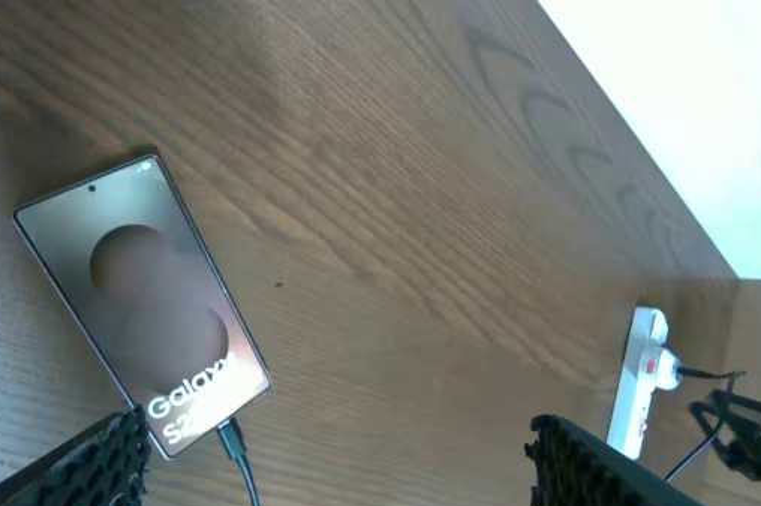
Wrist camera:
What depth does the camera see the phone located at 111,234 at? Measure in millimetres. Answer in JSON. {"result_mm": 257}
I'm wondering whether the phone located at 111,234 is less wide than 150 mm. Answer in JSON. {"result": true}
Give the depth of the white adapter located at 650,364 relative to the camera. Measure in millimetres. Answer in JSON. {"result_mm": 639}
Guess the length of the phone located at 111,234. Measure in millimetres. Answer in JSON. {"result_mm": 160}
